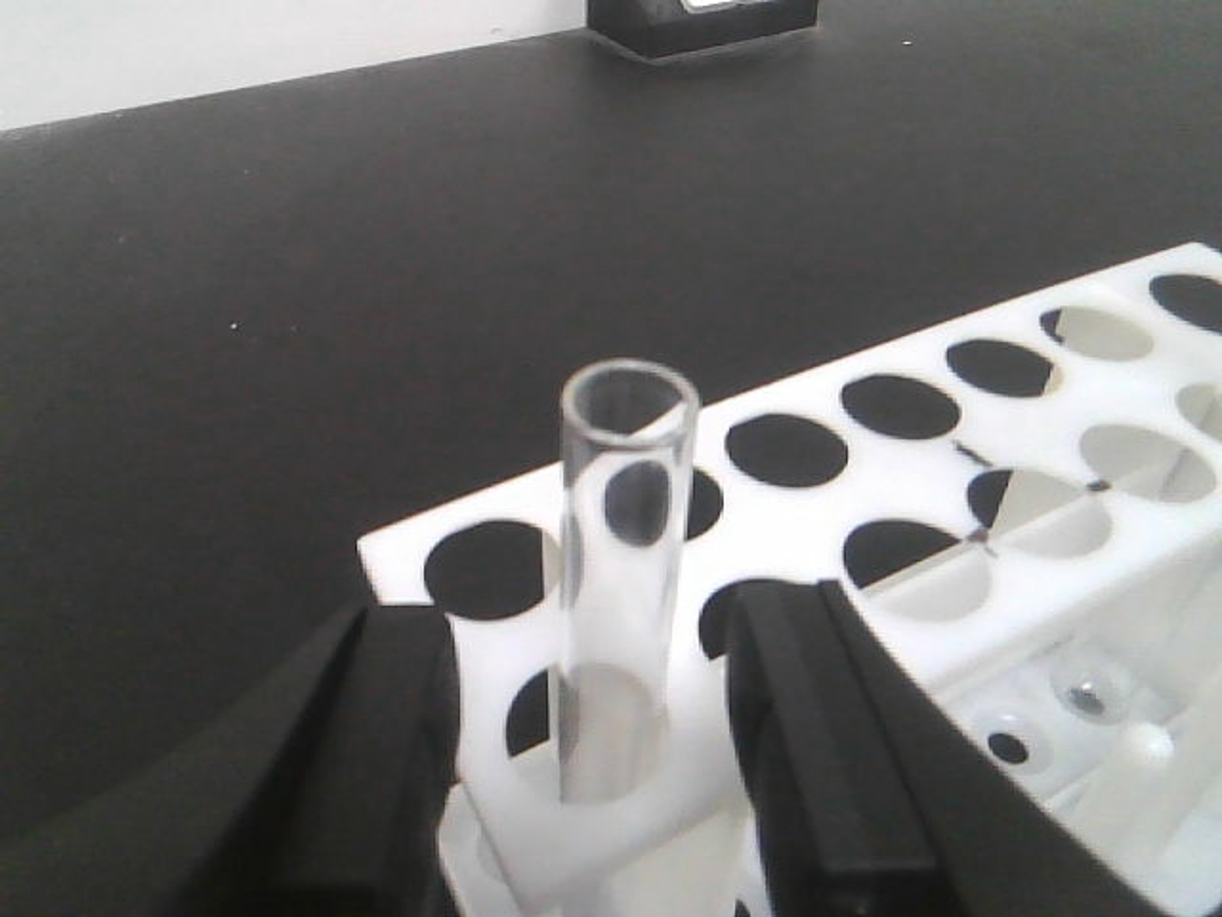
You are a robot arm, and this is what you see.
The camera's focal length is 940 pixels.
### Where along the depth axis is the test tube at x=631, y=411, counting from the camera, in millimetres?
About 110 millimetres

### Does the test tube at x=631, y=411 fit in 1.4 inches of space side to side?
Yes

